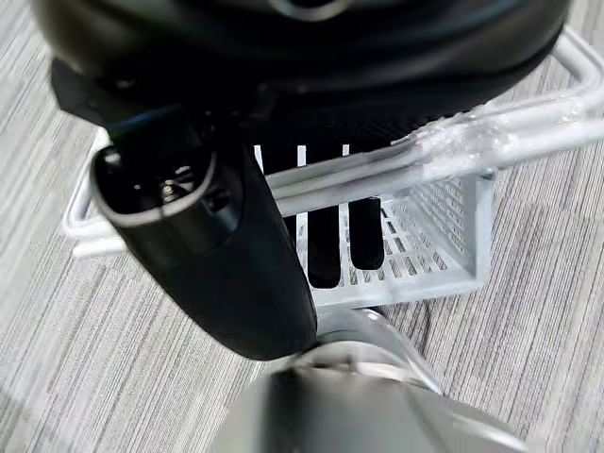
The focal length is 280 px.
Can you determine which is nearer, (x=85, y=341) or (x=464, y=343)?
(x=464, y=343)

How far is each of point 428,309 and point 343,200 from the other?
0.538 metres

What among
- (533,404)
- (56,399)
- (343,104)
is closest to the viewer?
(343,104)

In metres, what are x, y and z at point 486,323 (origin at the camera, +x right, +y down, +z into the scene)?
(0.354, 0.170, 0.546)

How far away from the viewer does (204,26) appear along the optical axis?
0.043 meters

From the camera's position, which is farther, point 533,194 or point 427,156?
point 533,194

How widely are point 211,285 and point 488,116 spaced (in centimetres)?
12.3

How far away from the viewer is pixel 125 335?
0.651 metres

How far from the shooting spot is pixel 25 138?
34.95 inches

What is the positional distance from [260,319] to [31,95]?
1305mm

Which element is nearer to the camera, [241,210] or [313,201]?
[241,210]

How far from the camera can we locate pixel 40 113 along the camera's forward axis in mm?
896

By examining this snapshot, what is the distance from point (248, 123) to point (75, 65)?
30 mm

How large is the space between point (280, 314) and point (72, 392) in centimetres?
85.9

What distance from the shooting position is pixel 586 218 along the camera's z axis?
54.7 centimetres

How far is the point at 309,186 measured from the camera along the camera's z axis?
0.108 metres

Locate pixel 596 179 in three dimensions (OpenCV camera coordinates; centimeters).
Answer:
(58.4, -10.8, 55.6)

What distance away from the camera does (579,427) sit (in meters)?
0.490

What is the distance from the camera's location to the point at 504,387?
20.52 inches

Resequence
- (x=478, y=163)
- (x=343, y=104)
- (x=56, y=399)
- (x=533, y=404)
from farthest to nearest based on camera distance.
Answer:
(x=56, y=399), (x=533, y=404), (x=478, y=163), (x=343, y=104)

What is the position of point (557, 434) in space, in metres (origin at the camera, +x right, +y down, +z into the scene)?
(0.455, 0.356, 0.495)

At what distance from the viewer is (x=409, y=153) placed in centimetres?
10.2
